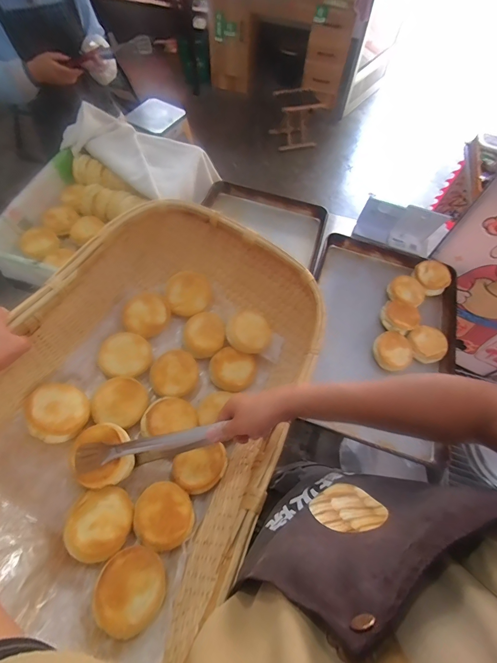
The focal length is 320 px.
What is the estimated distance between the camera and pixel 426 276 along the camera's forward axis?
943mm

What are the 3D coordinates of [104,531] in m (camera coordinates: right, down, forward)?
(-0.224, 0.310, 0.494)

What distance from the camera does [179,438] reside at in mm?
517

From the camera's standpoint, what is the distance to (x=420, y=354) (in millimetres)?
841

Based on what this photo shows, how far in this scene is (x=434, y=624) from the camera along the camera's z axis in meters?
0.173

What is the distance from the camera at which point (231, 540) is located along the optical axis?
444mm

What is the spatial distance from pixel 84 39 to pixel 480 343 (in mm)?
1774

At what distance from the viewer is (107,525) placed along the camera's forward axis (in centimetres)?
50.0

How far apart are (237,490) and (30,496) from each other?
1.080ft

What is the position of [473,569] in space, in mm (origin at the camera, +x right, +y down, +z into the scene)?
(144, 152, 203)

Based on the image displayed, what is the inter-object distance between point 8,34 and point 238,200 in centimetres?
82.9

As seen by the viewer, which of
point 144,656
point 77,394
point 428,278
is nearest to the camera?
point 144,656

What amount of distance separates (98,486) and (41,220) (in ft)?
2.592

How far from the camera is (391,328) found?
86.8cm

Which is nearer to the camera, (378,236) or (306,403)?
(306,403)

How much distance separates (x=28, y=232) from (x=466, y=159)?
1.893 metres

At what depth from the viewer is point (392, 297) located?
3.050 ft

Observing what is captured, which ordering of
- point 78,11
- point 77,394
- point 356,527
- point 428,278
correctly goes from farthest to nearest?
point 78,11 → point 428,278 → point 77,394 → point 356,527

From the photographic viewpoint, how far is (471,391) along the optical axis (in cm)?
39.1

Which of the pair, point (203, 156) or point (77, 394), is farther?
point (203, 156)

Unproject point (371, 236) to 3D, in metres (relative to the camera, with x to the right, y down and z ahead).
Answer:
(0.432, -0.333, 1.114)

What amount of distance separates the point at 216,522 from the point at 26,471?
0.324m
